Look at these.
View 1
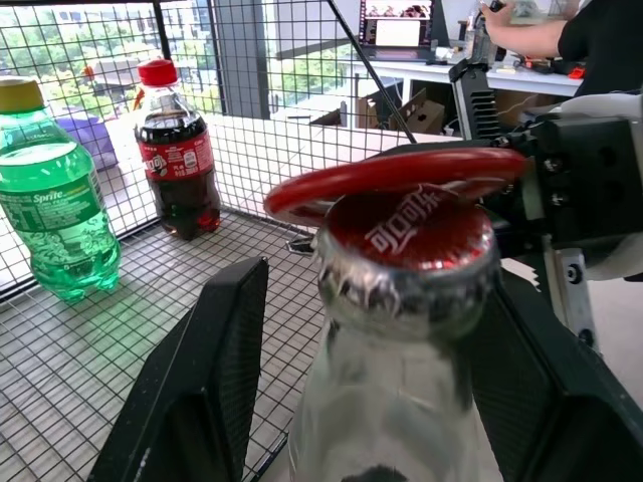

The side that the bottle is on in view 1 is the left.
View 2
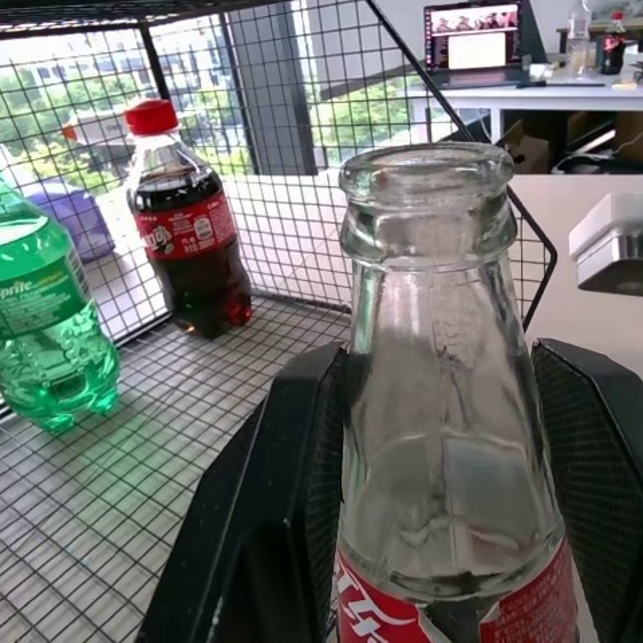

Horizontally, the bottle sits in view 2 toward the right.
